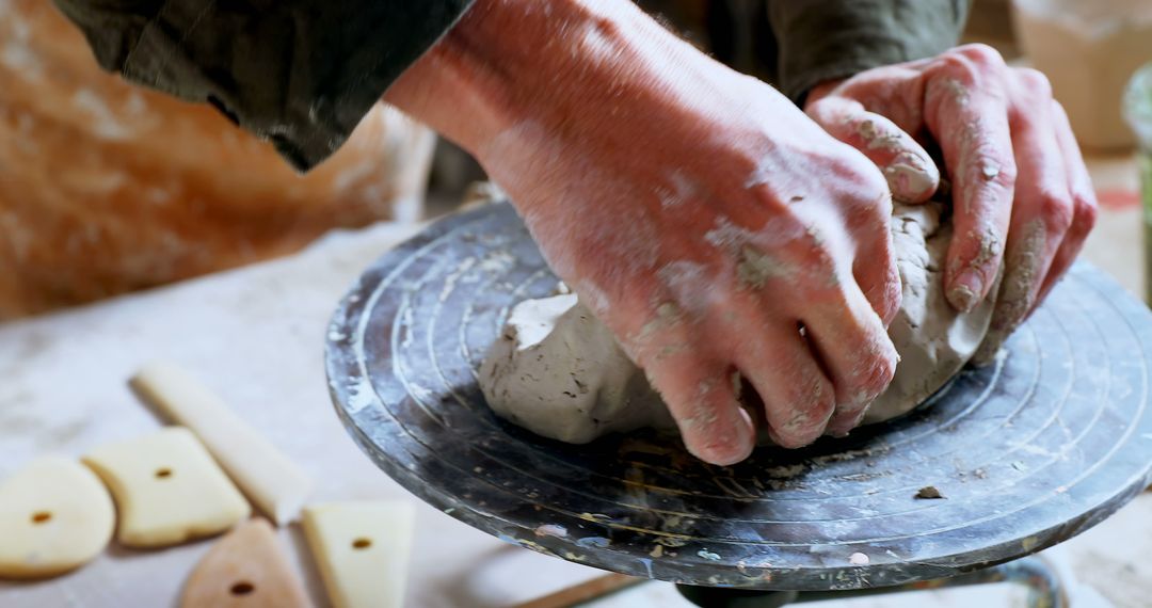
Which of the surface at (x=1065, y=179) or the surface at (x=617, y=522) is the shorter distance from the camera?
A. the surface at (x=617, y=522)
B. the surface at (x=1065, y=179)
A
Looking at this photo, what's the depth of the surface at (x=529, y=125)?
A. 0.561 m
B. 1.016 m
A
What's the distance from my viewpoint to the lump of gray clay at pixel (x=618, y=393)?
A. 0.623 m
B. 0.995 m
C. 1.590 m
A
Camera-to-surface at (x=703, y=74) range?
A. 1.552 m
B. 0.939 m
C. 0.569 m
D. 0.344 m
C
